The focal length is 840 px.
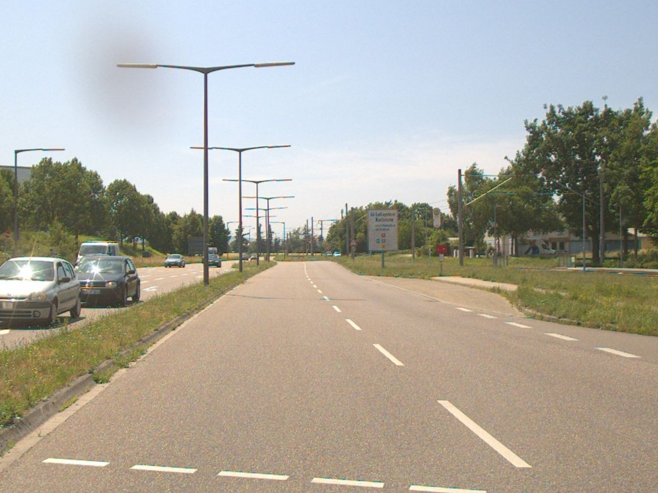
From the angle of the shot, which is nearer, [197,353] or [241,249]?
[197,353]

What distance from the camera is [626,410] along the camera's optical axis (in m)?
8.83

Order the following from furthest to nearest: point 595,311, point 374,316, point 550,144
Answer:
1. point 550,144
2. point 374,316
3. point 595,311

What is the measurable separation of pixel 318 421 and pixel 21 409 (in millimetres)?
2681

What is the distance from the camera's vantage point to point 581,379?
1101 centimetres

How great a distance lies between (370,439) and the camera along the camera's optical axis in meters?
7.18

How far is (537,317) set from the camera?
912 inches

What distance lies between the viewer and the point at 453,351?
1406 cm

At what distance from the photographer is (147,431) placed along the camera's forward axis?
7.30 m

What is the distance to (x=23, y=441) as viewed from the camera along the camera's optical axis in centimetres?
678

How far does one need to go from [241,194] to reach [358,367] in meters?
50.2

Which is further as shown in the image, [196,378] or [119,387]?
[196,378]

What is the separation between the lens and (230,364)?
1188cm

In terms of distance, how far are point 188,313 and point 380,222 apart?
156 ft

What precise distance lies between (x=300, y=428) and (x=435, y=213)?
46.2 metres

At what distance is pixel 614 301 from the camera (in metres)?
23.0

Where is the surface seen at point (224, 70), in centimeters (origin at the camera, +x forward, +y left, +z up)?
(3504, 435, 700)

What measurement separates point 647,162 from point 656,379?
57580 millimetres

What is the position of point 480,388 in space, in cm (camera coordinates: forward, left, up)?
(1012, -178, -160)

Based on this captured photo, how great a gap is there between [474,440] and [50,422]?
3807 mm

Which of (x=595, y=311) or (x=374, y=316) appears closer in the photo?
(x=595, y=311)

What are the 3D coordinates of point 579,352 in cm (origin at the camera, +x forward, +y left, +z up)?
(1430, -415, -168)

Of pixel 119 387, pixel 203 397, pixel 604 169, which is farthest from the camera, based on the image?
pixel 604 169
